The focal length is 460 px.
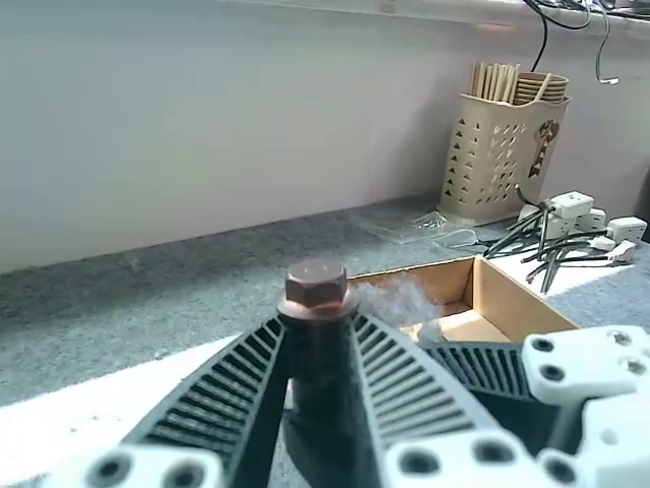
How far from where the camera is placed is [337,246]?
1.728 ft

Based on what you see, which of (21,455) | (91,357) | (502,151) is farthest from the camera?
(502,151)

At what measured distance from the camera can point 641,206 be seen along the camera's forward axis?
1.10 meters

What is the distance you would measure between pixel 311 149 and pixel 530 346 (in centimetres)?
45.5

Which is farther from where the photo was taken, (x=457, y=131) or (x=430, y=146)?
(x=430, y=146)

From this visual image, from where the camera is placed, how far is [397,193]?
0.66m

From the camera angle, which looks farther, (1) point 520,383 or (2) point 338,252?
(2) point 338,252

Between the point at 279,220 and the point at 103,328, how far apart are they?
25.6cm

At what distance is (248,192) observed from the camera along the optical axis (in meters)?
0.53

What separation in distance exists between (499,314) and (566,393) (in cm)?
31.1

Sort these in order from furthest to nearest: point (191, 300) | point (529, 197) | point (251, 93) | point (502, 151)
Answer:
1. point (529, 197)
2. point (502, 151)
3. point (251, 93)
4. point (191, 300)

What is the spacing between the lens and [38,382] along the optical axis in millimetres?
315

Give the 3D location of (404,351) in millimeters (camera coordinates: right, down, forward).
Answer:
(17, 23, 98)

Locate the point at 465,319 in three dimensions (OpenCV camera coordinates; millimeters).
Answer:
(127, 69, 415)

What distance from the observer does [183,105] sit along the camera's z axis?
447mm

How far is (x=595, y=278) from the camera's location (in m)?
0.51

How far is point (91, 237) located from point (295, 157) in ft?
0.77

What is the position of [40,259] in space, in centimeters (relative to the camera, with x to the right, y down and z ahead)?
(-27.3, 1.5, 44.0)

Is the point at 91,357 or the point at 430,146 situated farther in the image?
the point at 430,146

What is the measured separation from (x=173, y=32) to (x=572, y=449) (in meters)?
0.44

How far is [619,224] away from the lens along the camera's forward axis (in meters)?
0.57

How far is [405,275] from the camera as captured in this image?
395 millimetres
